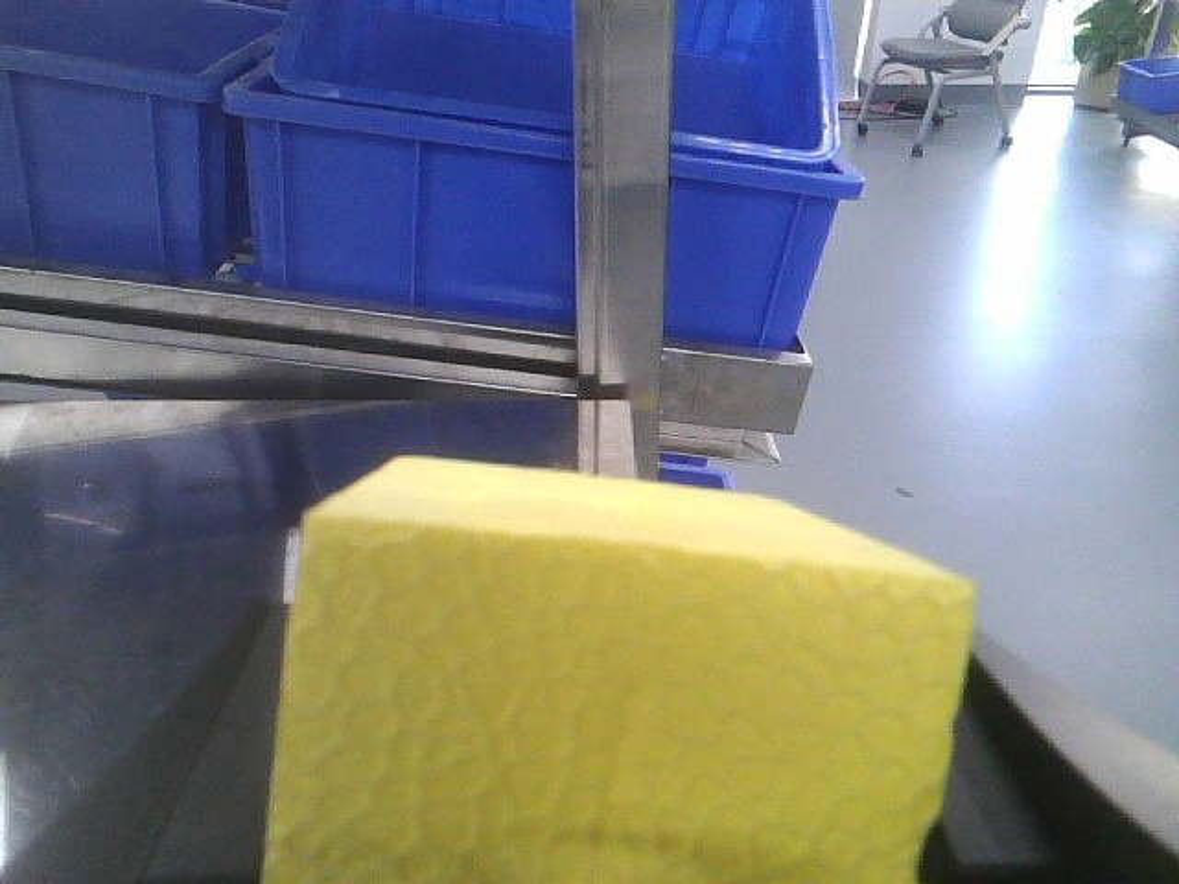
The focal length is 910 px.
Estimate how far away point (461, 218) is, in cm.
69.6
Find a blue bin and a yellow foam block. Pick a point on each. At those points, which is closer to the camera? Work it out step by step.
Blue bin: at (120, 148), depth ≈ 69.0 cm
Yellow foam block: at (559, 676), depth ≈ 7.4 cm
Compare the depths: 7.4 < 69.0
Closer: yellow foam block
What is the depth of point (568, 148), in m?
0.660
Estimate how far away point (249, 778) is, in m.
0.082
